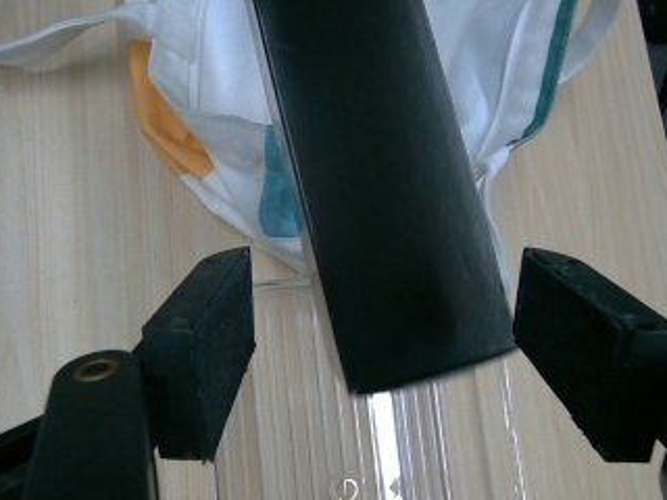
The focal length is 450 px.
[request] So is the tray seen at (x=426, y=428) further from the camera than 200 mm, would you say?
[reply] yep
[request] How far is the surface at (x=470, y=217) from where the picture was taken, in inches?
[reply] around 4.8 in
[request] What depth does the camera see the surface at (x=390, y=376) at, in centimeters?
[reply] around 10.9 cm
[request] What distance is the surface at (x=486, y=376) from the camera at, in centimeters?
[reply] around 32.6 cm
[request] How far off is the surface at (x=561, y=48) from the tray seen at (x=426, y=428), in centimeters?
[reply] around 24.9 cm
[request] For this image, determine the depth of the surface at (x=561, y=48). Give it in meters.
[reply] around 0.250 m
